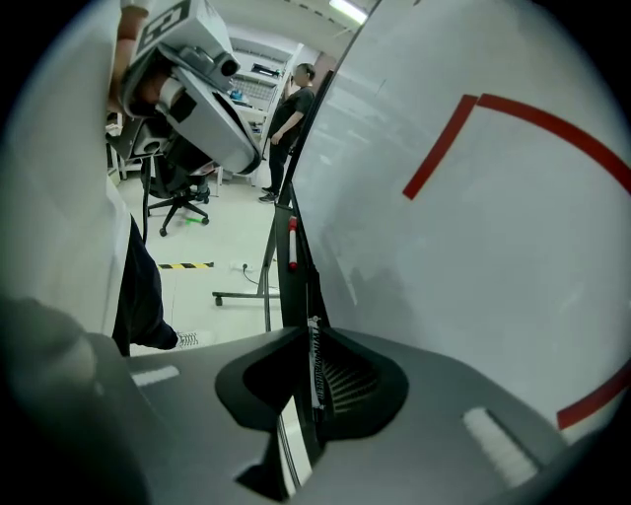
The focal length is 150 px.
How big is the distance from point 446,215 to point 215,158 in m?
0.156

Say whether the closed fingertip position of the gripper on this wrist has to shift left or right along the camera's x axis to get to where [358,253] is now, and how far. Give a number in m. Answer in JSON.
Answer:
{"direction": "right", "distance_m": 0.042}

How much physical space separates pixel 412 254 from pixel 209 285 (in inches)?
42.52

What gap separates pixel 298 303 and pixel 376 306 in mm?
93

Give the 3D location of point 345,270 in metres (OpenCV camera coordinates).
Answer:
(0.027, 0.017, 0.135)

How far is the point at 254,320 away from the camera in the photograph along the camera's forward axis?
0.808 metres

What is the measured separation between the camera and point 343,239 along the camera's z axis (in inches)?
5.68

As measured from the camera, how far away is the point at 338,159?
17.0 cm

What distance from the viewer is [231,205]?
141.5 centimetres

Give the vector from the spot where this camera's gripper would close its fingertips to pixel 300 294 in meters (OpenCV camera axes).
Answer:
(-0.012, -0.003, 0.066)

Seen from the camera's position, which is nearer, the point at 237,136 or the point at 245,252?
the point at 237,136

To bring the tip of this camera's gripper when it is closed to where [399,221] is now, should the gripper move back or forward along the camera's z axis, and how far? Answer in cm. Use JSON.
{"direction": "back", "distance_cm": 1.8}

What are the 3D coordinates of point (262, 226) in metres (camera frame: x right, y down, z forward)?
(-0.521, -0.256, 1.391)

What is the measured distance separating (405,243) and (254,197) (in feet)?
6.197

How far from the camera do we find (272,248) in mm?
620

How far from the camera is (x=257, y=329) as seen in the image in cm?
77.6

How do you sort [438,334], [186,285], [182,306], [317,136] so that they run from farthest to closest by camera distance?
[186,285]
[182,306]
[317,136]
[438,334]

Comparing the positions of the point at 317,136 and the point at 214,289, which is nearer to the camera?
the point at 317,136

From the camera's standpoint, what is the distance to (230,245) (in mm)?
1103

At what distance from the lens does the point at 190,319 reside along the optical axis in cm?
65.5

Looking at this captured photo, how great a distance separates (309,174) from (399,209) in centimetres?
23.0

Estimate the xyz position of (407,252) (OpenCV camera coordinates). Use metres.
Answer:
(0.055, 0.000, 0.081)

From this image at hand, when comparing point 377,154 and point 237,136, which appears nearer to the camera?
point 237,136

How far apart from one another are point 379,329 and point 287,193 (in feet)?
1.442

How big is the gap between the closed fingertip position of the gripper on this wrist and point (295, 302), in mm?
58

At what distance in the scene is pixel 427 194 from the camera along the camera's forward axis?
0.233 feet

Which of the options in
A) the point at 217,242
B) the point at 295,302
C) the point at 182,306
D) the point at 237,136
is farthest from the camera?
the point at 217,242
